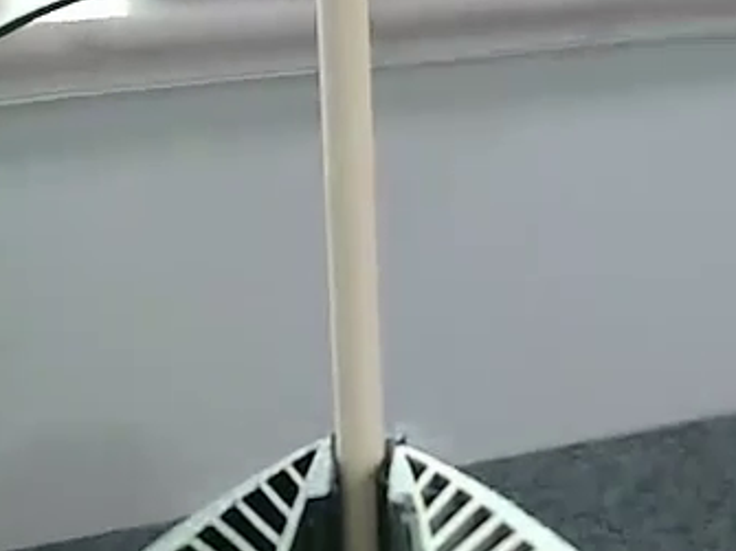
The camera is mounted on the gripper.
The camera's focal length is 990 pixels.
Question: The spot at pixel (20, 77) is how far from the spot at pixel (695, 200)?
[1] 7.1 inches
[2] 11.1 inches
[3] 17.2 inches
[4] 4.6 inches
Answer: 2

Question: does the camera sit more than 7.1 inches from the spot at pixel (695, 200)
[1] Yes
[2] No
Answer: 1

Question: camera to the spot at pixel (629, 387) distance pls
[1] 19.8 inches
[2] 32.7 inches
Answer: 1

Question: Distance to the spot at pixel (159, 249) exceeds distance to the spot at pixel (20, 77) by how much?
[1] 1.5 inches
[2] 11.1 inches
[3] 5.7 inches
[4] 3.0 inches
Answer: 4

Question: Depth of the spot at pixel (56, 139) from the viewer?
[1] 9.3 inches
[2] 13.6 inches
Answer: 2

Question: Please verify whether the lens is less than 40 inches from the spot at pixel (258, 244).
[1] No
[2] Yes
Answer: 2

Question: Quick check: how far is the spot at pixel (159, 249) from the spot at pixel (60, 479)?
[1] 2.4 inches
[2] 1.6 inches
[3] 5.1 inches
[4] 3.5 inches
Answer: 3

